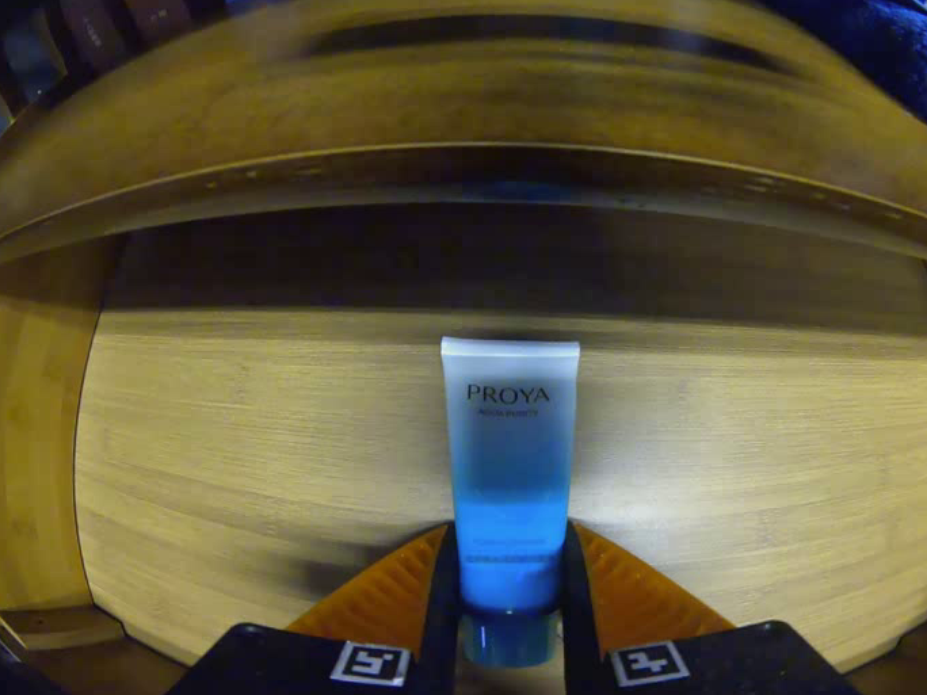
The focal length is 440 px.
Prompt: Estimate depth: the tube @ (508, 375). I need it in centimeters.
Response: That's 11.0 cm.

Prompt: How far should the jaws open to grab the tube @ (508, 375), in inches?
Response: Approximately 1.2 in.

